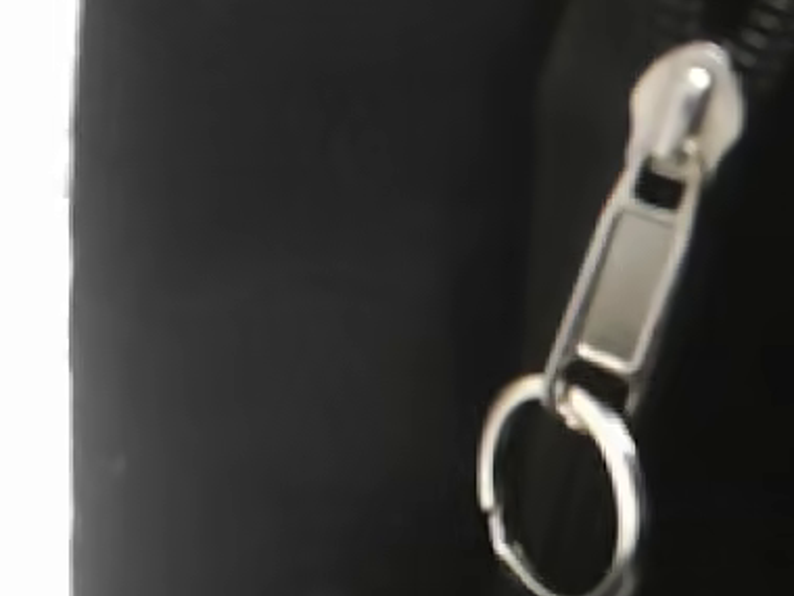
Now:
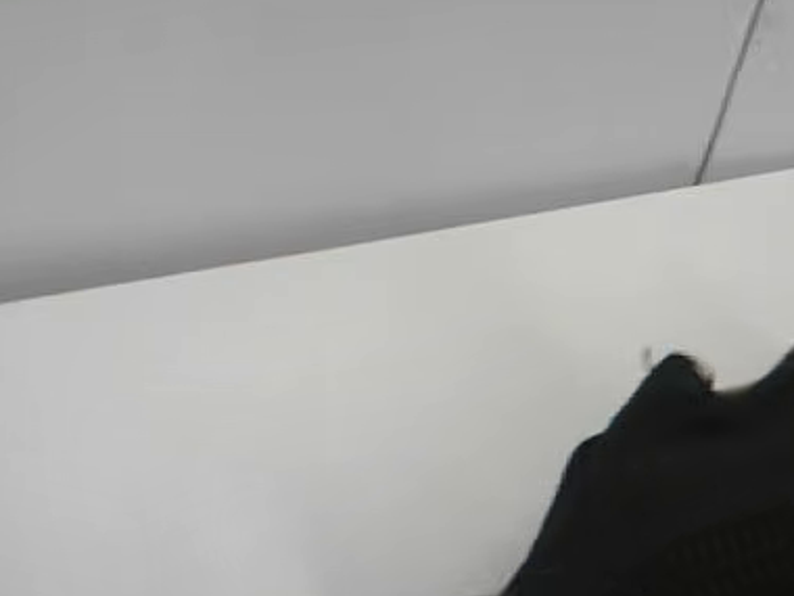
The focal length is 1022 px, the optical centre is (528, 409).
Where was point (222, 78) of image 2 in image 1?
out of view
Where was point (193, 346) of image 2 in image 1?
out of view
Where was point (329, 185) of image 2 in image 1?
out of view
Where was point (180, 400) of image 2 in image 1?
out of view
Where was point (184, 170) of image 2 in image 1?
out of view
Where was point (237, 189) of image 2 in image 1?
out of view
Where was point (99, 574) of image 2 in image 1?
out of view
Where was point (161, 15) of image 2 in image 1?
out of view
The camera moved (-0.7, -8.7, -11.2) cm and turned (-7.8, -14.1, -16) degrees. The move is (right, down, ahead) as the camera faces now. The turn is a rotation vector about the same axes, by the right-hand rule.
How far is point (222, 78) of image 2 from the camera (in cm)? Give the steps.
Same point in image 1: out of view, so can't triangulate
Depth ~ 40.2 cm
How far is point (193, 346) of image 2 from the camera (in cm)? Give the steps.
Same point in image 1: out of view, so can't triangulate
Depth ~ 40.2 cm
